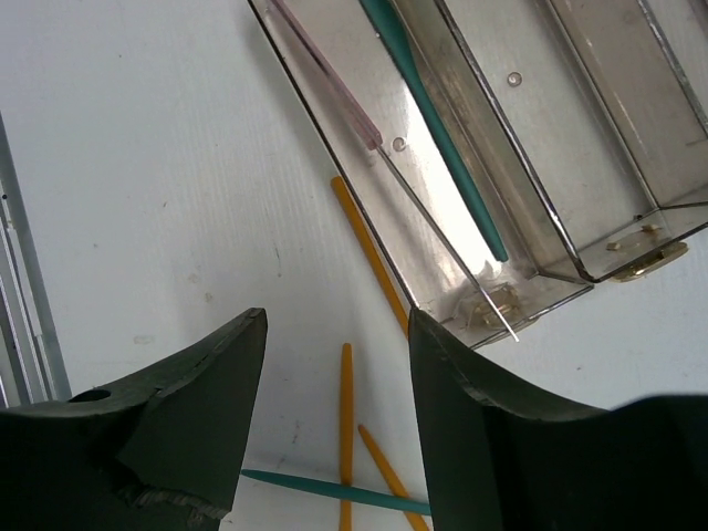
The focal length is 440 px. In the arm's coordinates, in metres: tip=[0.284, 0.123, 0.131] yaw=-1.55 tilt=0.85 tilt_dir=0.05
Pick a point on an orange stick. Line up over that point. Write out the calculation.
Orange stick: at (347, 204)
Where the gripper would land: (350, 292)
Error right in the picture ≈ -0.002 m
Error up in the picture ≈ 0.054 m
Picture right, in the arm's axes = (cos(yaw), sin(yaw)) = (cos(-1.55), sin(-1.55)) = (0.021, -1.000)
Picture up, in the arm's axes = (-sin(yaw), cos(yaw)) = (1.000, 0.021)
Move = error right × picture right + error up × picture up = -0.002 × (0.021, -1.000) + 0.054 × (1.000, 0.021) = (0.054, 0.003) m
Goal = tip + move = (0.284, 0.123) + (0.054, 0.003) = (0.338, 0.126) m
Length of the move = √(0.054² + 0.003²) = 0.054 m
Already lined up (within 0.02 m)? 0.054 ≥ 0.02, so no
